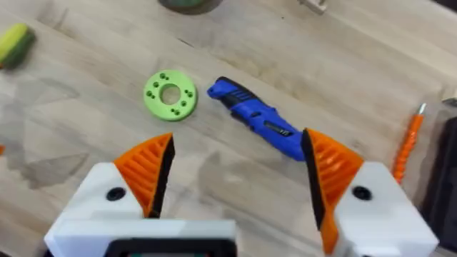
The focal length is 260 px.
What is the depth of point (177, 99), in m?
0.46
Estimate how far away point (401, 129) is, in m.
0.48
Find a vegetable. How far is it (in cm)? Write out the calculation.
Pixel: (14, 43)
Opposite edges: (18, 23), (18, 66)
Apparent span = 66 - 23 = 43 px
Actual span ≈ 7.1 cm
Depth = focal length · actual span / apparent span = 260 · 7.1 / 43 = 42.9 cm
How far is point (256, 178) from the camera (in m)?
0.46
